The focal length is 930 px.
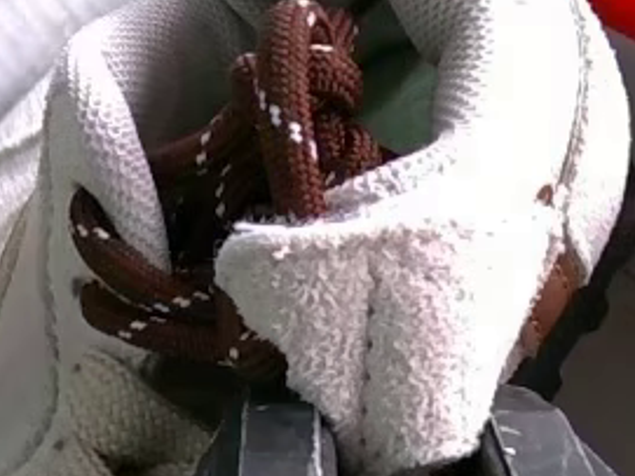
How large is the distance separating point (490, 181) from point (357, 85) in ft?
0.072

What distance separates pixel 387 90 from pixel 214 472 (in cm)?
5.0

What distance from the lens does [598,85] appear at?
0.096m

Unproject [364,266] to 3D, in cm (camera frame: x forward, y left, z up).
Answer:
(7.1, -0.4, -0.2)

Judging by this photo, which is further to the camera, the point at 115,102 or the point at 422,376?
the point at 115,102

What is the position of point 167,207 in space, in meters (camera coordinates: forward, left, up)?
(0.097, 0.015, 0.003)

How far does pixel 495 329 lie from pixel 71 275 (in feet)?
0.164

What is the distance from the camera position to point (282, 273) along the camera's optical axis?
0.071 meters

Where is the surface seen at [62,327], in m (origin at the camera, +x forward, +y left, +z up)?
(0.105, 0.029, -0.010)

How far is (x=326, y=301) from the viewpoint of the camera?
2.83 inches

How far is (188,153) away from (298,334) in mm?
29

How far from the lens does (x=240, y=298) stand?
0.075m

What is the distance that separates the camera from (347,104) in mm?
90

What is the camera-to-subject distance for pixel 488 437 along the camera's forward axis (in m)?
0.074

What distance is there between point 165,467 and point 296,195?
0.040m

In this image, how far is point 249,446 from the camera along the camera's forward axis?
71 millimetres

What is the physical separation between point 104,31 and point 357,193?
0.170ft

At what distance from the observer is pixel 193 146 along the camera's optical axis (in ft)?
0.312

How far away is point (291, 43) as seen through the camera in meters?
0.086
